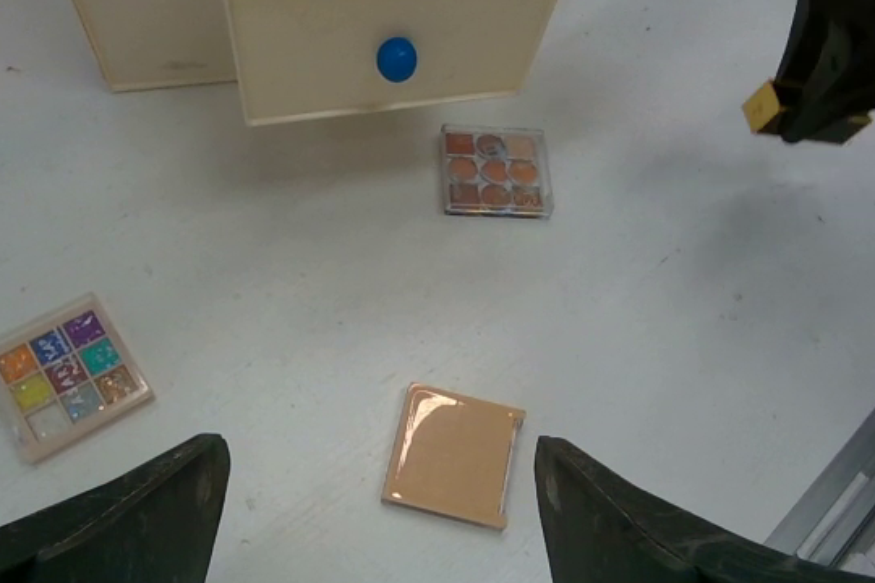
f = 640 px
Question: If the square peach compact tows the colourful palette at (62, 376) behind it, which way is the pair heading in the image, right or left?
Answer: right

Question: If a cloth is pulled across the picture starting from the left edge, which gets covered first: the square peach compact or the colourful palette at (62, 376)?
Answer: the colourful palette

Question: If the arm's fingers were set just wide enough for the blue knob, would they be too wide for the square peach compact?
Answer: no

